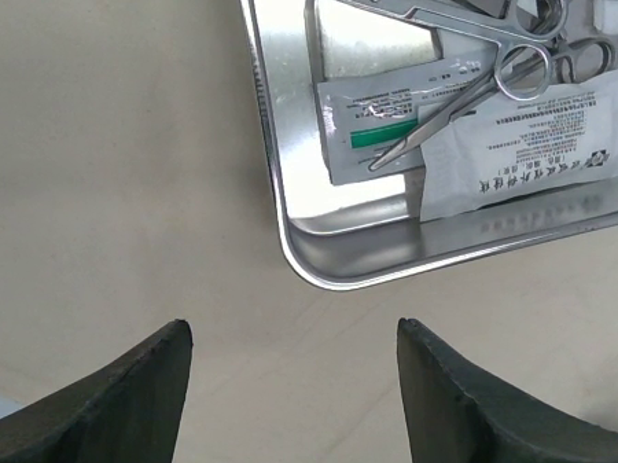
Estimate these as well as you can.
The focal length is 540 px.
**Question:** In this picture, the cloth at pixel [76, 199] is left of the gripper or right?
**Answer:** Left.

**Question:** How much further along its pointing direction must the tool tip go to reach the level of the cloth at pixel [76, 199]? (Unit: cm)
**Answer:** 8.2 centimeters.

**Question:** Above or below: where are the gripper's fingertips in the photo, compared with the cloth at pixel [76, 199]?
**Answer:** Below.

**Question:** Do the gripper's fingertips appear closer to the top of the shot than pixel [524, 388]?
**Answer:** Yes.

